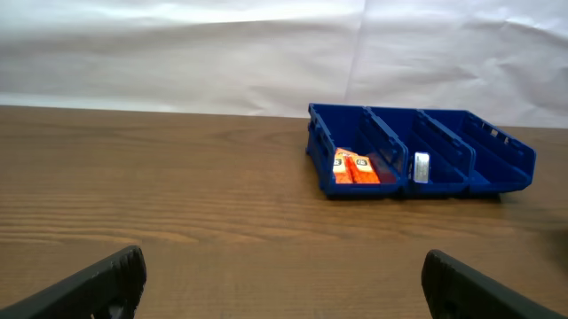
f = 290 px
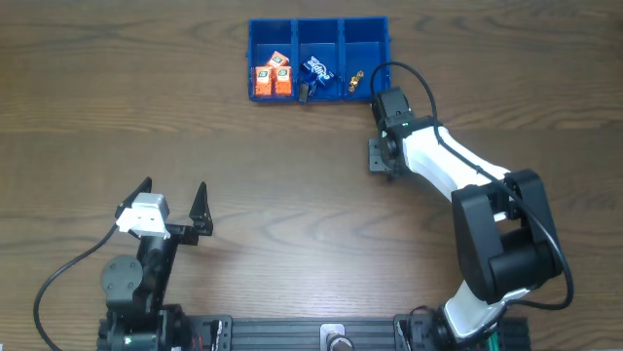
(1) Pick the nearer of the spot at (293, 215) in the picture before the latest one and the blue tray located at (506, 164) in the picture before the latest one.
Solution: spot at (293, 215) in the picture before the latest one
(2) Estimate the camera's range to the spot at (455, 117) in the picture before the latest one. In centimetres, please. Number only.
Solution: 50.9
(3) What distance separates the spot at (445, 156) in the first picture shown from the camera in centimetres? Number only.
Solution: 42.3
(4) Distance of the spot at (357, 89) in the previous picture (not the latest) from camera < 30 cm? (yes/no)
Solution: no
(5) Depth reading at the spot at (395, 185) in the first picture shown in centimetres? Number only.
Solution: 37.4
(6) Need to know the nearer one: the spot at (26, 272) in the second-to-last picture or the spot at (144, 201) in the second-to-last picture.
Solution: spot at (26, 272) in the second-to-last picture
